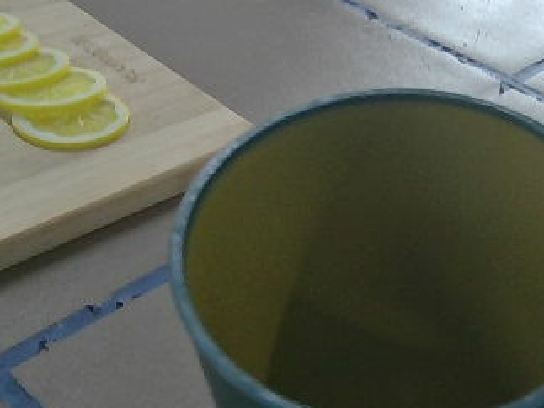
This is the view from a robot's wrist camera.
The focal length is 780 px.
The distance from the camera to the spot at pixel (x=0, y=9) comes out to 54.3 cm.
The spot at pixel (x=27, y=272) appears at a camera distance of 36.8 cm.
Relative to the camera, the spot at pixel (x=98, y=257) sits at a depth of 37.8 cm.
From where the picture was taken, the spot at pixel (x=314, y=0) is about 64.0 cm away.
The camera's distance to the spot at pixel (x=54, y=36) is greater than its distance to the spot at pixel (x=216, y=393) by 38.9 cm.
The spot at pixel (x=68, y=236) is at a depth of 38.2 cm.
